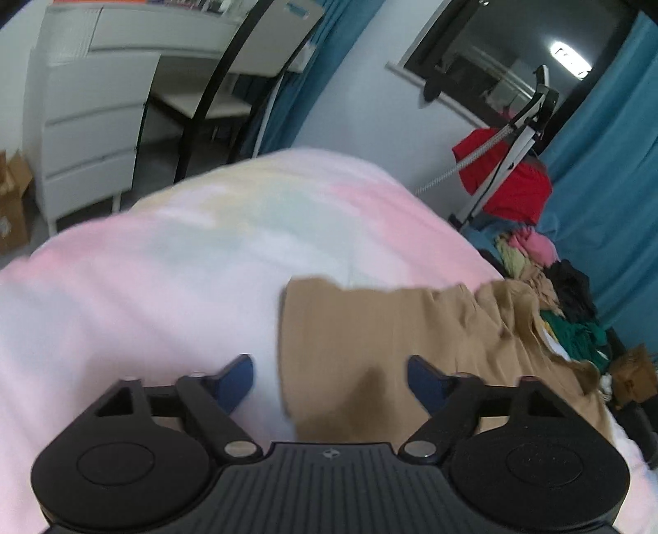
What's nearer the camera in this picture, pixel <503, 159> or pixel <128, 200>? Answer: Pixel <503, 159> is closer.
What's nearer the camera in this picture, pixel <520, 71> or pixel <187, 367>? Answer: Pixel <187, 367> is closer.
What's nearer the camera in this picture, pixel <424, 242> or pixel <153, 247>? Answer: Pixel <153, 247> is closer.
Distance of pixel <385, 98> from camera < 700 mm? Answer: no
